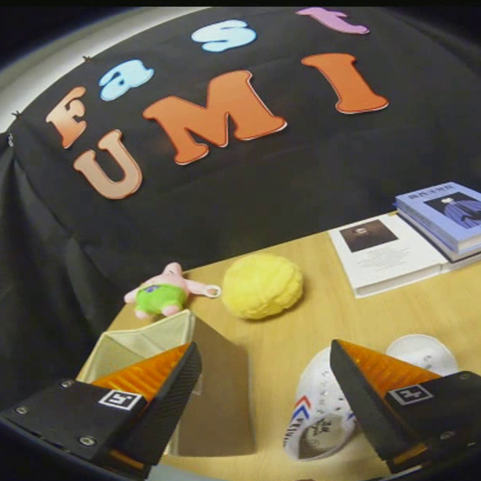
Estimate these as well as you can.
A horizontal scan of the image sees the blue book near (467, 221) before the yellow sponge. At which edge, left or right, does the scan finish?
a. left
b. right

a. left

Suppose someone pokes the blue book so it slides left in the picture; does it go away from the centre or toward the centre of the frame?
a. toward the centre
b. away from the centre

a. toward the centre

